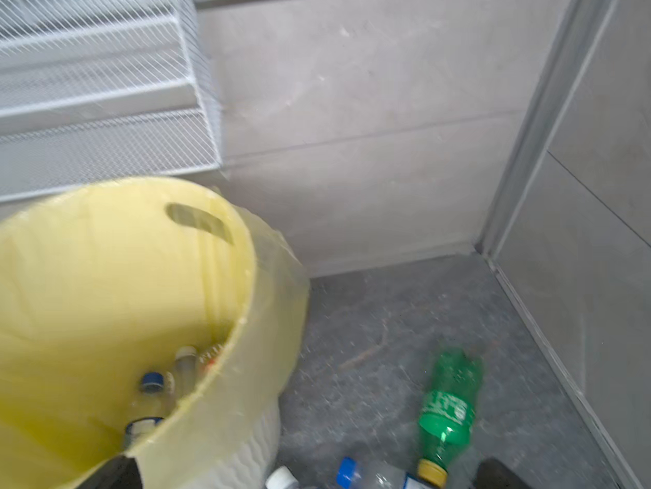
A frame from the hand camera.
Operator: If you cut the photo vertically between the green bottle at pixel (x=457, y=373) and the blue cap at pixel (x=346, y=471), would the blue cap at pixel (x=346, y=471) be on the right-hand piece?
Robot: no
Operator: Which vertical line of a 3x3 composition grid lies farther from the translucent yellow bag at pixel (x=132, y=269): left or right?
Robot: right
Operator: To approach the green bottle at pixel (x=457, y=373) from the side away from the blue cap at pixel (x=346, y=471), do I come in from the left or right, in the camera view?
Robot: right
